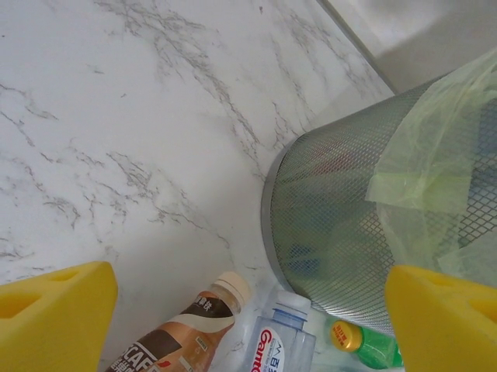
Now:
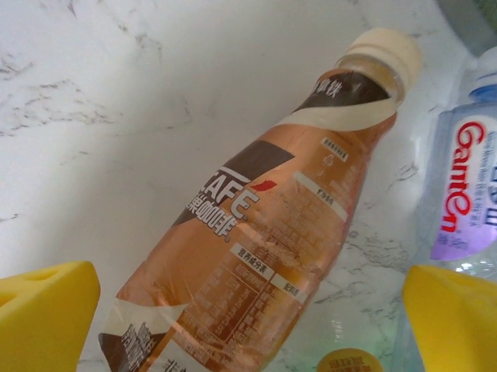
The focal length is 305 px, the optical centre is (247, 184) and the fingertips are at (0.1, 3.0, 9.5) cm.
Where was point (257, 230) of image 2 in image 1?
out of view
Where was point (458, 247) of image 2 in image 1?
out of view
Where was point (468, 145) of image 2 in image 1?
[264, 342]
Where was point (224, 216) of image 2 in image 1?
out of view
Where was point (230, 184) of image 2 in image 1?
[145, 359]
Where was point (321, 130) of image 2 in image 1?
[197, 331]
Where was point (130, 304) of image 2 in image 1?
out of view
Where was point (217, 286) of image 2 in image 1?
out of view
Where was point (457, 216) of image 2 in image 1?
out of view
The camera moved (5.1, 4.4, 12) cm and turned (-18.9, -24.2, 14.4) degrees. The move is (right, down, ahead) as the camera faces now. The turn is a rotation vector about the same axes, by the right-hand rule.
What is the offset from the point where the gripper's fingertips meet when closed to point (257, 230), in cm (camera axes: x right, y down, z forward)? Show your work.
Same point in image 1: out of view, so can't triangulate
Depth ≈ 9.4 cm
Right of the camera = (x − centre x) × depth / focal length = (257 − 247) × 9.4 / 305 = 0.3 cm
Down from the camera = (y − centre y) × depth / focal length = (230 − 184) × 9.4 / 305 = 1.4 cm
From the fingertips = (right, down, depth) − fingertips = (0.3, 1.4, 9.4) − (0.1, 3.0, 9.5) = (0.2, -1.6, -0.1) cm
If I closed now, would that point be between the fingertips? maybe
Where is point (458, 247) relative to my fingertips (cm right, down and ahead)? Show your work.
Same point in image 1: out of view, so can't triangulate
Depth ≈ 13.1 cm
Right of the camera = (x − centre x) × depth / focal length = (458 − 247) × 13.1 / 305 = 9.1 cm
Down from the camera = (y − centre y) × depth / focal length = (247 − 184) × 13.1 / 305 = 2.7 cm
From the fingertips = (right, down, depth) − fingertips = (9.1, 2.7, 13.1) − (0.1, 3.0, 9.5) = (9.0, -0.3, 3.6) cm
If I closed now, would that point be between the fingertips? no
